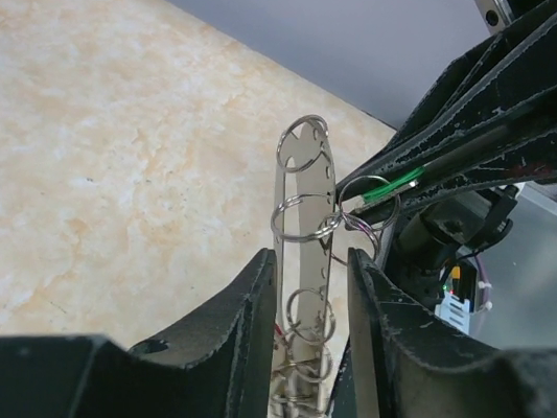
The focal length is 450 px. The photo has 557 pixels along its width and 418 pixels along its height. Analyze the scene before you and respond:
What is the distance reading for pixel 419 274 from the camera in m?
0.516

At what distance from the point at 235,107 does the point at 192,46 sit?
135 mm

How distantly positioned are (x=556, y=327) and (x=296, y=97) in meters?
0.479

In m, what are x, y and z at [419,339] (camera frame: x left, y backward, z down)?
(-0.024, -0.076, 0.022)

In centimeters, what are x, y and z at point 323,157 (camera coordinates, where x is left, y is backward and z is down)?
(-1.5, -15.3, -1.8)

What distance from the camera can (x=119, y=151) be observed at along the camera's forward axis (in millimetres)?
503

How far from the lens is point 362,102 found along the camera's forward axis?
767 mm

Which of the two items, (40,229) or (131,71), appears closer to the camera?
(40,229)

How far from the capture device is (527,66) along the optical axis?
113 mm

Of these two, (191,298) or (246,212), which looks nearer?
(191,298)

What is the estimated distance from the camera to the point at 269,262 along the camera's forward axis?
0.420 ft

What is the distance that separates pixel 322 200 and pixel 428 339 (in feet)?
0.255

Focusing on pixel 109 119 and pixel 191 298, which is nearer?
pixel 191 298

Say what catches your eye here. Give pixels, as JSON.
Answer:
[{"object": "keys", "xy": [301, 176]}]

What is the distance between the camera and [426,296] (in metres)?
0.501

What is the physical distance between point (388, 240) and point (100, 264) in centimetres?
32.2

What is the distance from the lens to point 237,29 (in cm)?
76.9

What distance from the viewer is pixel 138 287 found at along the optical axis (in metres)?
0.412
